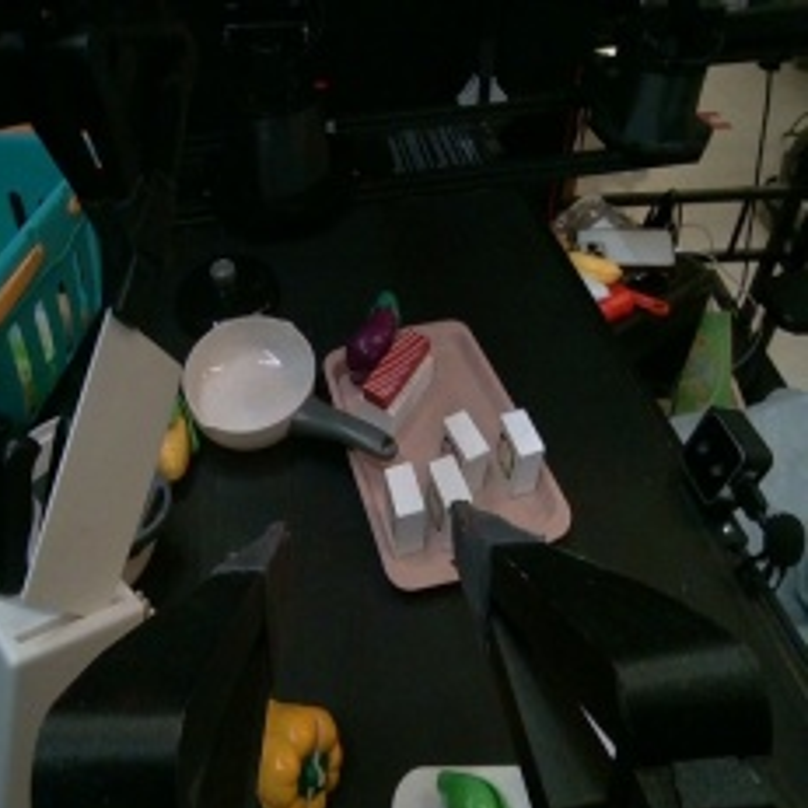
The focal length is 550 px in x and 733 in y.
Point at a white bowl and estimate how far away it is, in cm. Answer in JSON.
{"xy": [257, 383], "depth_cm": 52.1}
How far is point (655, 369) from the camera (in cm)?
101.0
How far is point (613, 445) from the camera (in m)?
0.476
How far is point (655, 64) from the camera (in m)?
0.712
